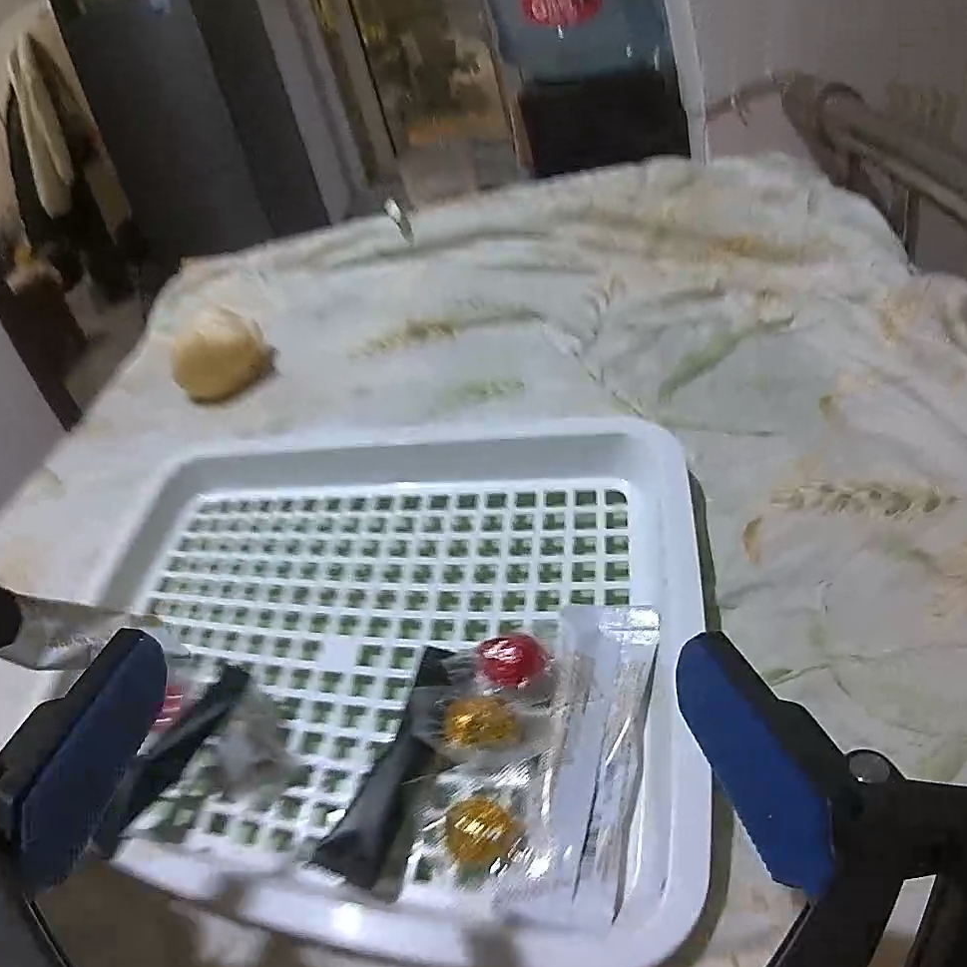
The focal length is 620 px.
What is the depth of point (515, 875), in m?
0.175
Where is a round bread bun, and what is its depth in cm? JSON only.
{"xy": [219, 356], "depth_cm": 48.1}
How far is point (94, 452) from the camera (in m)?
0.502
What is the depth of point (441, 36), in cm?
216.8
